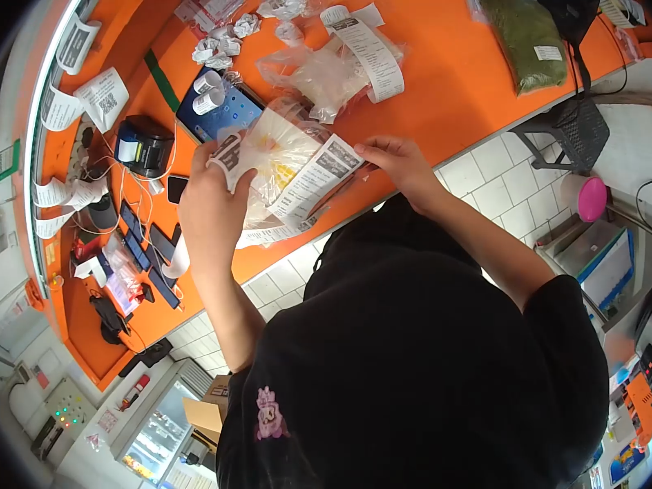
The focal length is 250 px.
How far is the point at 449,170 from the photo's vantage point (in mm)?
1096

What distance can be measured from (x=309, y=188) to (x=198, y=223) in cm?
15.9

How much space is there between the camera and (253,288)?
1.620m

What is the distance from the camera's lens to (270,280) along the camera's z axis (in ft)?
5.262

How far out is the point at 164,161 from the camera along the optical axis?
54.6 centimetres

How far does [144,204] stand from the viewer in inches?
24.28

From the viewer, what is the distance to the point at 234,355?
31.1 cm

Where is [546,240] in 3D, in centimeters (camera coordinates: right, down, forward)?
(128.5, -2.2, 104.2)

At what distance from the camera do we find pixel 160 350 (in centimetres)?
228.0

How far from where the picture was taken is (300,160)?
314 millimetres

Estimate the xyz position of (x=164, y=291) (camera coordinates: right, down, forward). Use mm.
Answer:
(-573, 163, 745)

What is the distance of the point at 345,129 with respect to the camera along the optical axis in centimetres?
38.7

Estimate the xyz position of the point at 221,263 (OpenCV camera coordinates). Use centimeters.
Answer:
(-10.9, 2.0, 24.7)
